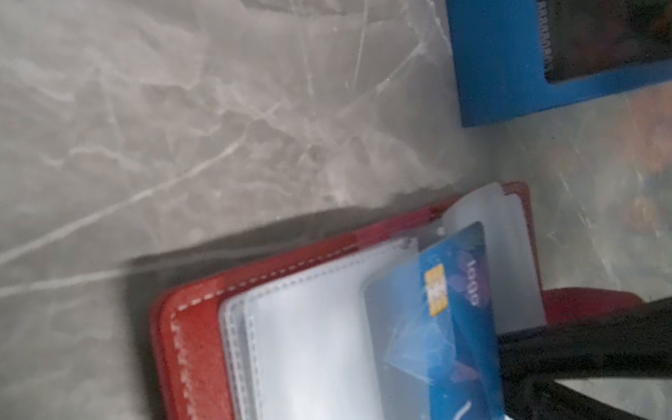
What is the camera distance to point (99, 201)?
0.252ft

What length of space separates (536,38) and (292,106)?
0.09 meters

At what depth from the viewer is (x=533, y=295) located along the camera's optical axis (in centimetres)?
18.2

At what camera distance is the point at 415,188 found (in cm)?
14.8

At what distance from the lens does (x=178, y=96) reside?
91mm

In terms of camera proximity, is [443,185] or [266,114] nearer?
[266,114]

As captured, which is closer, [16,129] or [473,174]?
[16,129]

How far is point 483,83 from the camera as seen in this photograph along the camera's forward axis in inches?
6.77

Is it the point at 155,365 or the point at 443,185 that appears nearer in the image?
the point at 155,365

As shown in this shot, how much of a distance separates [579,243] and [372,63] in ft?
0.48

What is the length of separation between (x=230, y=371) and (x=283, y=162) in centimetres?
4.5

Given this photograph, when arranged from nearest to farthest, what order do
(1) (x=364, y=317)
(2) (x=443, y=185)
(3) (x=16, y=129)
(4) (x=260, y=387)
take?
(3) (x=16, y=129)
(4) (x=260, y=387)
(1) (x=364, y=317)
(2) (x=443, y=185)

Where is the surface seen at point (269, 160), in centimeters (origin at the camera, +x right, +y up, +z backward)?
(-1.5, 1.0, -10.7)

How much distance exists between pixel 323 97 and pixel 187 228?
4.9 centimetres

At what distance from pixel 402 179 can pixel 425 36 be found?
1.63 inches

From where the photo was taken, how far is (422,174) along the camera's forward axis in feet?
0.49

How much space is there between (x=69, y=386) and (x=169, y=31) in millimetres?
62

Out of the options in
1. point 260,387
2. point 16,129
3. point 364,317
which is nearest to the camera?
point 16,129

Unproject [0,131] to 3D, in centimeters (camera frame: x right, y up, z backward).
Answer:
(-5.0, 1.1, -6.6)

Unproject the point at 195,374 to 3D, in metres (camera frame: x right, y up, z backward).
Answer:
(-0.025, -0.027, -0.081)

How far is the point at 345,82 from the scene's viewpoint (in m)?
0.13

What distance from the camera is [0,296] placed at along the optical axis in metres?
0.06

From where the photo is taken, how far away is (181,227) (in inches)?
3.50
